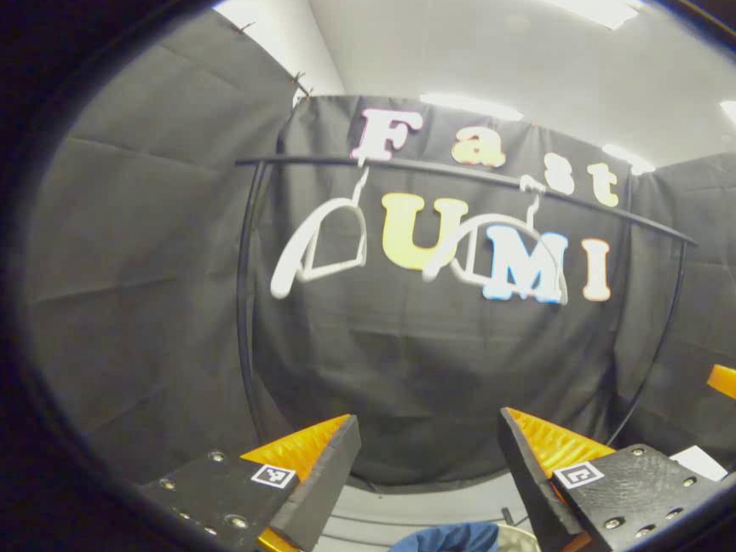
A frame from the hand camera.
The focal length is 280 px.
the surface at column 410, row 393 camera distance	91.7cm
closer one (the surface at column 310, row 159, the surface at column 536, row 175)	the surface at column 310, row 159
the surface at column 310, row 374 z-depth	95.0cm
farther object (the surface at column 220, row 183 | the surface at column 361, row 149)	the surface at column 361, row 149
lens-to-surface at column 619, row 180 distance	83.6cm
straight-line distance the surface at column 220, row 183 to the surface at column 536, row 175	124.5cm
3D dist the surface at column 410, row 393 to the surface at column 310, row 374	38.1cm
